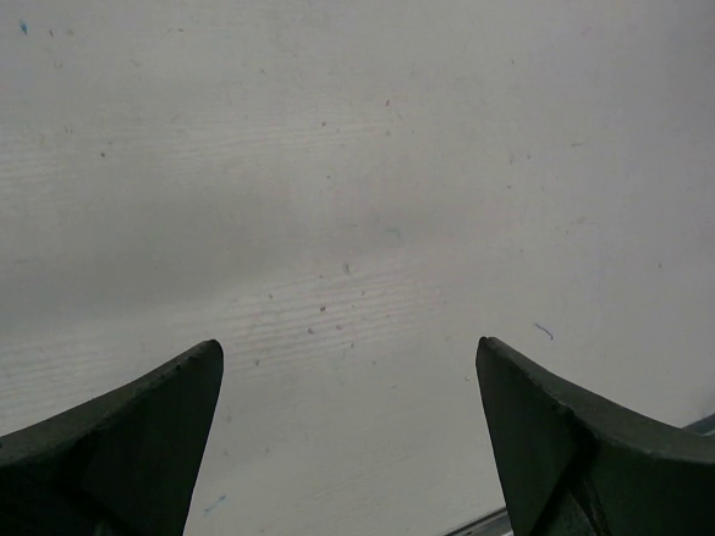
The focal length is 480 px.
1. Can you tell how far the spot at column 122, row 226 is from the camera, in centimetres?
Approx. 24.9 centimetres.
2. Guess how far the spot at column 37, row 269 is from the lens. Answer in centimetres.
Approx. 23.8 centimetres.
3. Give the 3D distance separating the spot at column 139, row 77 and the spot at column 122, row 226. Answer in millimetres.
Approx. 76 millimetres.
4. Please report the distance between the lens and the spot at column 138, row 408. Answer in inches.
Approx. 3.8 inches.
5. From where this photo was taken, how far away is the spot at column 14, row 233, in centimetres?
Approx. 23.3 centimetres.
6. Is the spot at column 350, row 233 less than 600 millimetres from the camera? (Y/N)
Y.
